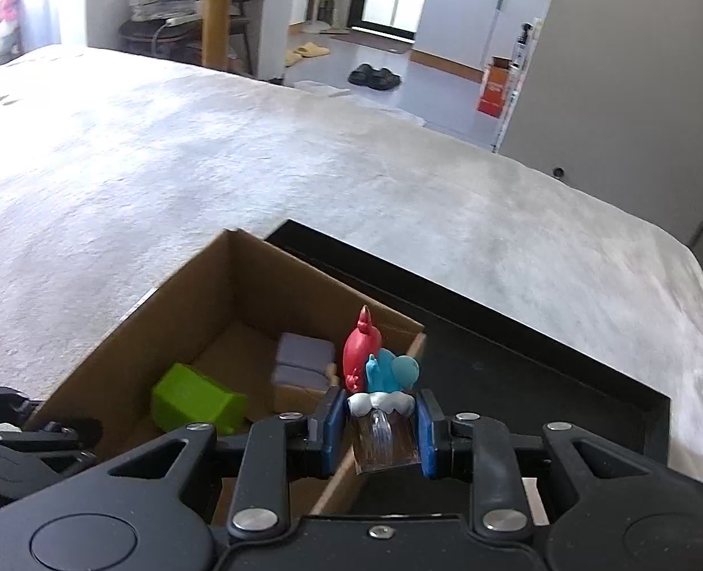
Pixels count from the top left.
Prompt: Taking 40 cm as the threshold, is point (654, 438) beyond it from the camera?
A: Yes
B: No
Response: B

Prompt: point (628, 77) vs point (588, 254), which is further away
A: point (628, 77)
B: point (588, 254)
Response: A

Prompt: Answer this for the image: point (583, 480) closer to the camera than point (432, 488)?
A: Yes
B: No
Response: A

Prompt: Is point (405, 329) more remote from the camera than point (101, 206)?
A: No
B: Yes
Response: A

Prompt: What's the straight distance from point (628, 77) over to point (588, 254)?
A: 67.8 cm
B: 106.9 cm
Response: B

